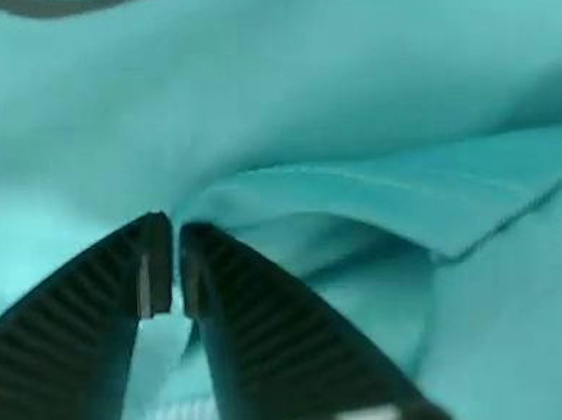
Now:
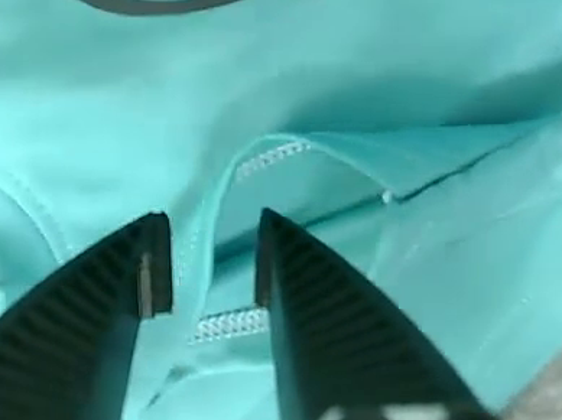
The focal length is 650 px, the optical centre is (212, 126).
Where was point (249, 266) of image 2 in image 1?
hidden
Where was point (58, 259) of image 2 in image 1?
hidden
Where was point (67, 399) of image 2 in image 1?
on the gripper
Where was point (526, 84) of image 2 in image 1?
out of view
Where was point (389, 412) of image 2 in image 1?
on the gripper
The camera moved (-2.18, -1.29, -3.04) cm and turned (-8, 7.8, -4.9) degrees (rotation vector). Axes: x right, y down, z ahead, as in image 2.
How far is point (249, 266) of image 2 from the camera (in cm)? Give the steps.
Match in image 1: hidden, so can't triangulate
Estimated depth ≈ 16.6 cm
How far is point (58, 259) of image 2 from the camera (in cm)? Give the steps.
Match in image 1: hidden, so can't triangulate
Estimated depth ≈ 15.8 cm
